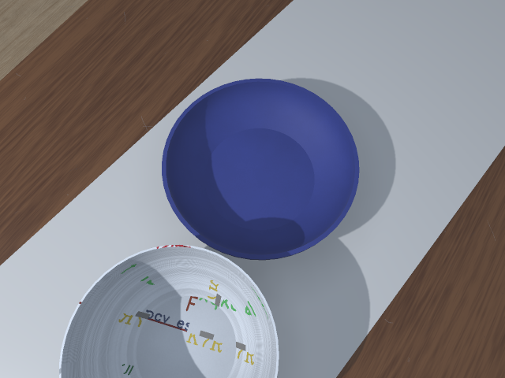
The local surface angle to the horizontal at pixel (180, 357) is 0 deg.
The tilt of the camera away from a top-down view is 20 deg.
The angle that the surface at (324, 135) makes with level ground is 46 deg.
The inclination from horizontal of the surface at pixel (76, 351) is 81 deg.
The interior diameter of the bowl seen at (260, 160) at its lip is 12.4 cm.
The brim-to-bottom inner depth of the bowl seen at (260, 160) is 2.8 cm.
